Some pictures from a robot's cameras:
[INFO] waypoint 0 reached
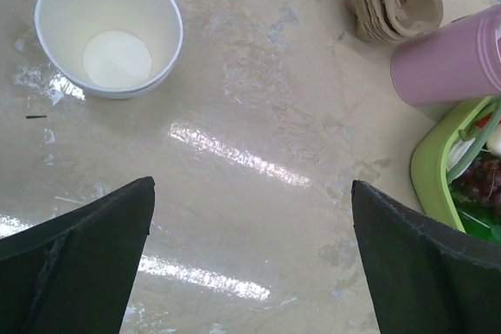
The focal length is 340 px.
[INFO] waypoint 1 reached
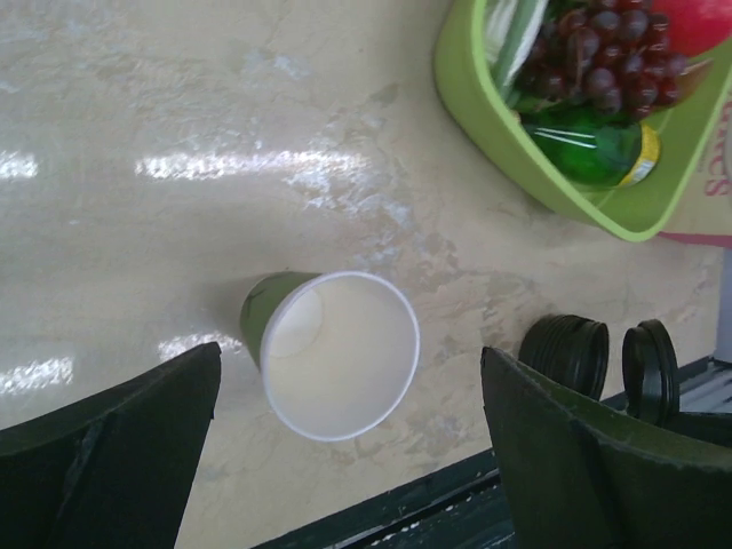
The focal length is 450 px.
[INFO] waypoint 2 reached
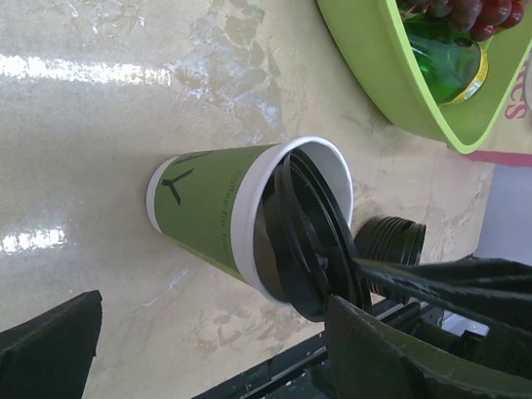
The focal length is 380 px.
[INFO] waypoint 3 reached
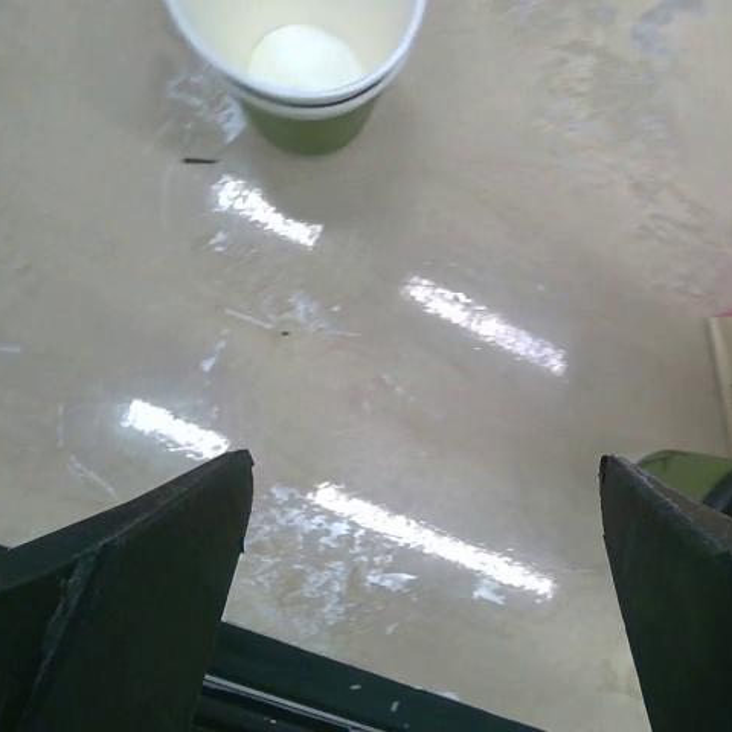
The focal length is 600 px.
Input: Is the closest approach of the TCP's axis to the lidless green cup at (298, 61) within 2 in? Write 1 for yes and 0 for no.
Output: 0
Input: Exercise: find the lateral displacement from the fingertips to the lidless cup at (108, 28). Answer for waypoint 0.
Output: Left: 5.5 in
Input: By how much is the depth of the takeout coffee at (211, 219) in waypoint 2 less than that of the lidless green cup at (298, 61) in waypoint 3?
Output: 4.3 in
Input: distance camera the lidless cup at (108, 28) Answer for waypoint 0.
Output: 12.1 in
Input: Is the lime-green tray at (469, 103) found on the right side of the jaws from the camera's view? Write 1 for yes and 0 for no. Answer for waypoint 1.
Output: 1
